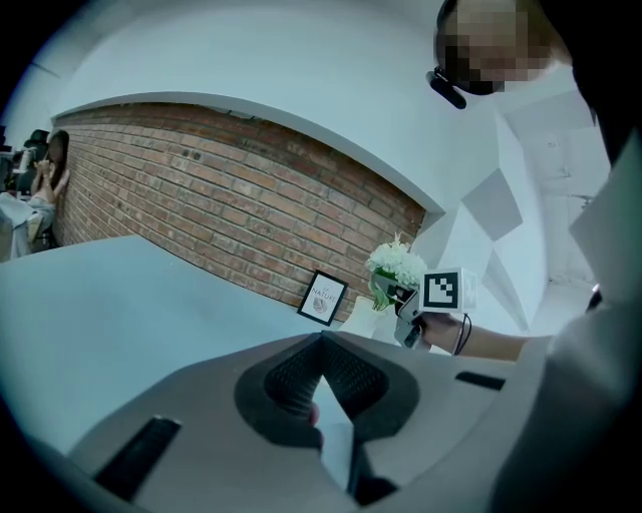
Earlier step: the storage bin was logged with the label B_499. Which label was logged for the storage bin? B_499
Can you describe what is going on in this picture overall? A wide, rounded view shows a gripper with dark, textured jaws in front of a pale surface and a brick wall. Near the wall there is a black-framed picture and a bunch of pale blooms, and a hand holds a device with a black and white marker on it. Part of a person with a blurred face is at the top right, and someone else is far off on the left.
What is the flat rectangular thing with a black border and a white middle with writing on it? It is a framed print.
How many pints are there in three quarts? There are six pints in three quarts.
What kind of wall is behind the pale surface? It is a wall of reddish-brown bricks.
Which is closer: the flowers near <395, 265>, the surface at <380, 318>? The flowers near <395, 265> is closer to the camera.
